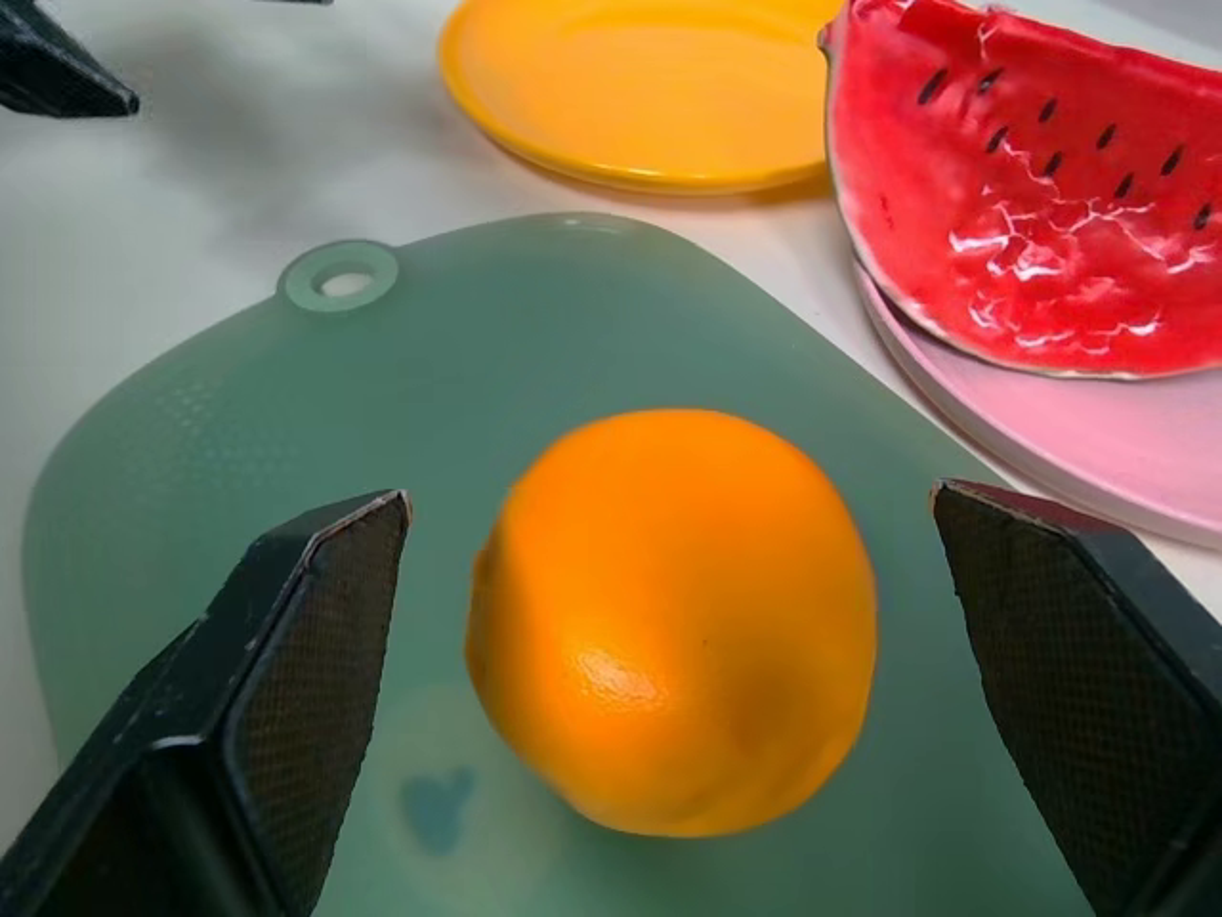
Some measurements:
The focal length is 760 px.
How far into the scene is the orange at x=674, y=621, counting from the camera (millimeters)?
100

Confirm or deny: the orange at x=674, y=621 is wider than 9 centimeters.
no

